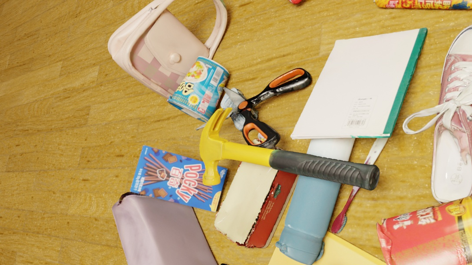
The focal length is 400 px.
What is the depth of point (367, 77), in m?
0.568
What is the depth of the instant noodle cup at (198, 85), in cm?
79.1
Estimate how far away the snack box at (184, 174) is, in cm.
72.3
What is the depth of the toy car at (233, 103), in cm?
75.8
